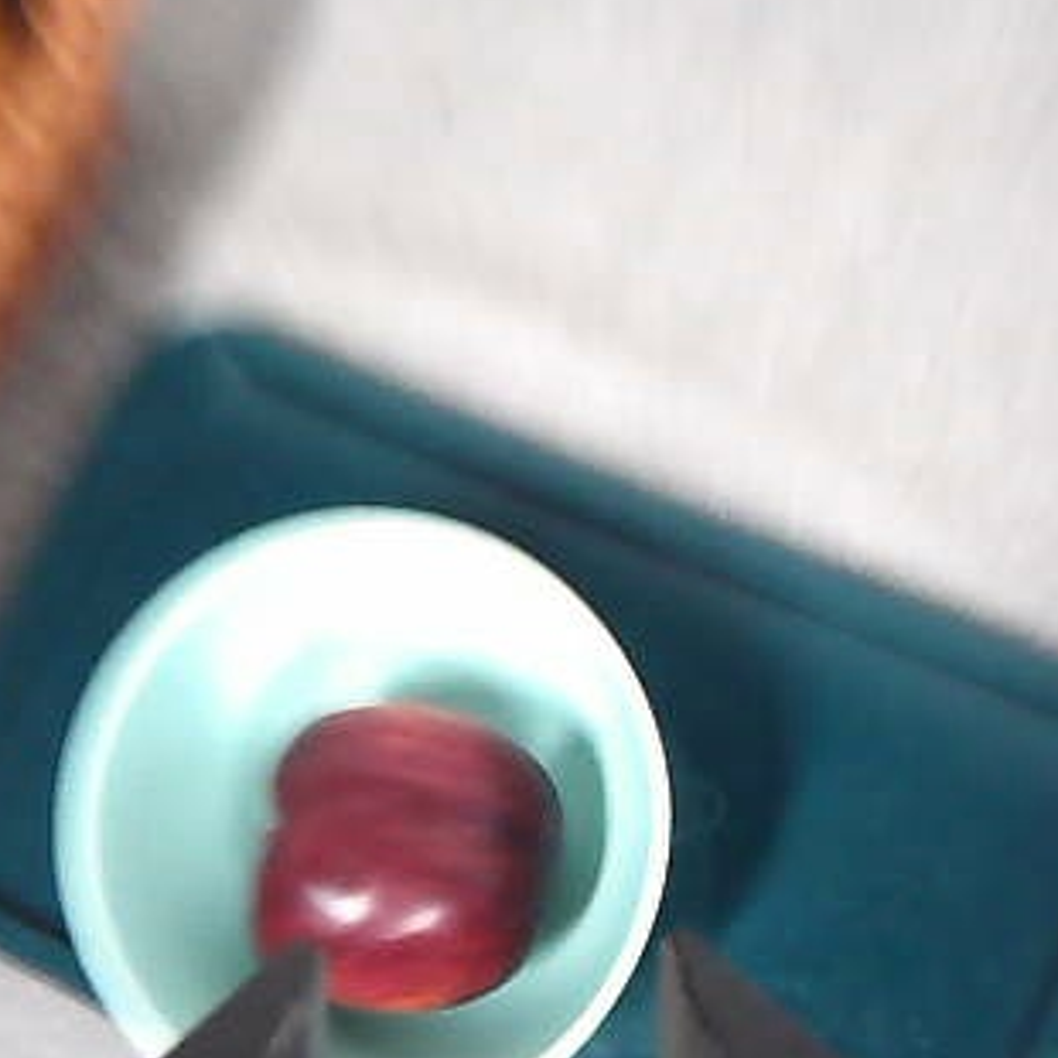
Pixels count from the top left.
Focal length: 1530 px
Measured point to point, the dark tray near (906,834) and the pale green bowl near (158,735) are 162 mm apart.
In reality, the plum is 57 mm wide.
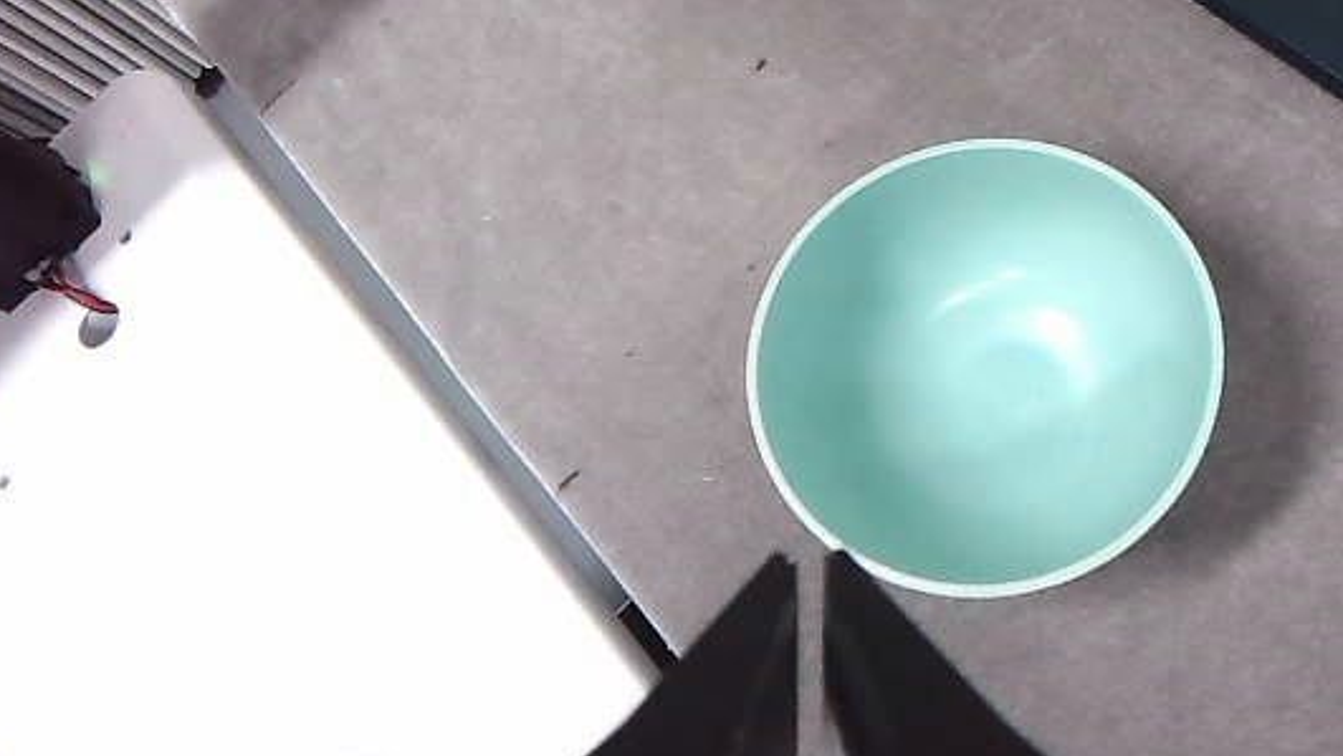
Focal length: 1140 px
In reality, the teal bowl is 118 mm wide.
